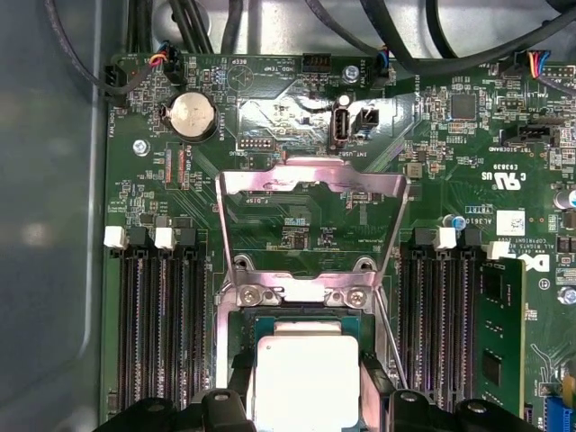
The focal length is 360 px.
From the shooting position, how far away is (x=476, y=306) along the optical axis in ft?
0.505

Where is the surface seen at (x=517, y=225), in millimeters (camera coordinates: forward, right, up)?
(161, 105, -3)

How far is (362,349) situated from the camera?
0.514 feet

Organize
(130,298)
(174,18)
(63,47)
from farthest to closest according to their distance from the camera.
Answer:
(174,18) > (130,298) > (63,47)

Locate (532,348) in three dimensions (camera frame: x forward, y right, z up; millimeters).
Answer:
(161, 112, -59)

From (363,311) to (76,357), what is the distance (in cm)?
12.2

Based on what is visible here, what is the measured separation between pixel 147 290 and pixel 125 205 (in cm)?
3.9

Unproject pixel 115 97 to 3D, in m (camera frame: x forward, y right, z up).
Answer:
(0.154, -0.074, 0.053)

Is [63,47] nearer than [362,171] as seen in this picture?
Yes

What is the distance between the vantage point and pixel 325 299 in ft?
0.513

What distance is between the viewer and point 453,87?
0.163 meters

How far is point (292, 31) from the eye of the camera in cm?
17.7

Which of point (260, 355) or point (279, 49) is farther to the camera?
point (279, 49)

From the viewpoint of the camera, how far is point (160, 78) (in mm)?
162

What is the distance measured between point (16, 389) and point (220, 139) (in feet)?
0.387

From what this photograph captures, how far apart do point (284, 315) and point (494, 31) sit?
6.77 inches

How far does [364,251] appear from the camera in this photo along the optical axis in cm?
16.1

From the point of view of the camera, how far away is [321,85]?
16.2 centimetres

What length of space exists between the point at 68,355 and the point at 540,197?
214 mm

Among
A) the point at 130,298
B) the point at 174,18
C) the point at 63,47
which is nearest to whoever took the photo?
the point at 63,47

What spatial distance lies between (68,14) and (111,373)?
0.489ft

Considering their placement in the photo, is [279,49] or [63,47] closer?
[63,47]

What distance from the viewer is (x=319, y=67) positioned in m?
0.160
